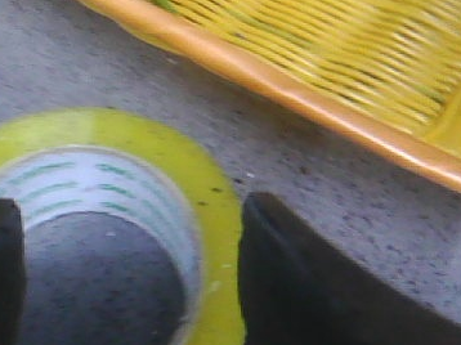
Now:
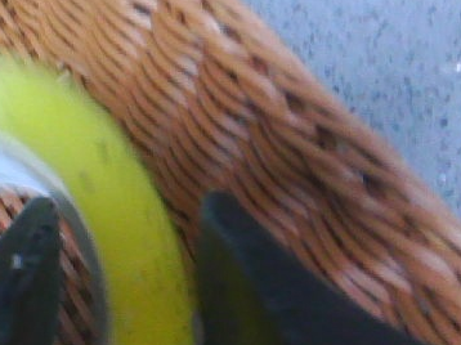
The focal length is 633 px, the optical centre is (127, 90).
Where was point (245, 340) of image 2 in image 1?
on the gripper
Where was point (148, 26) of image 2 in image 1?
out of view
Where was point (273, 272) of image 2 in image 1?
on the gripper
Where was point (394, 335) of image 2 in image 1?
on the gripper
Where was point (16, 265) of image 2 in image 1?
on the gripper
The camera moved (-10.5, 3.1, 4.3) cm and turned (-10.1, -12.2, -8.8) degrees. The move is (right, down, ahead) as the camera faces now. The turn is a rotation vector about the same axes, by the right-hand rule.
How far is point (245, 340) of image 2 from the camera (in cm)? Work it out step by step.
Same point in image 1: it moves with the camera, so can't triangulate
Depth ≈ 8.5 cm
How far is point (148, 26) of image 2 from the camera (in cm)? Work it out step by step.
Same point in image 1: out of view, so can't triangulate
Depth ≈ 16.6 cm
